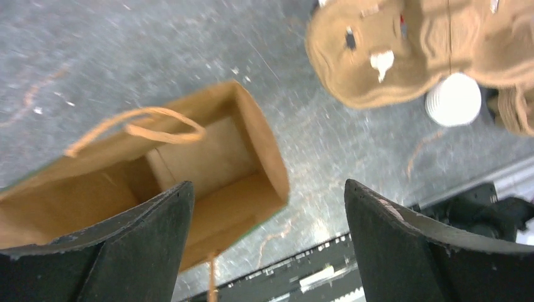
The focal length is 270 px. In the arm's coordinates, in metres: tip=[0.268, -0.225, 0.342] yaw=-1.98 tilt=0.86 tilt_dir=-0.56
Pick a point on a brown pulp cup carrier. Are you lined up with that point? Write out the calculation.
Brown pulp cup carrier: pixel (451, 36)
Going straight down, the gripper lands at: (237, 156)
Offset right in the image ≈ 0.144 m
Offset up in the image ≈ 0.101 m
Image right, in the arm's axes = (cos(yaw), sin(yaw)) = (cos(-1.98), sin(-1.98)) = (-0.398, -0.917)
Image up, in the arm's axes = (-sin(yaw), cos(yaw)) = (0.917, -0.398)
Move = offset right × image right + offset up × image up = 0.144 × (-0.398, -0.917) + 0.101 × (0.917, -0.398) = (0.035, -0.172) m
Target = tip + move = (0.268, -0.225) + (0.035, -0.172) = (0.303, -0.397) m
Length of the move = √(0.035² + (-0.172)²) = 0.176 m
Lined up (within 0.02 m)? 0.176 ≥ 0.02, so no
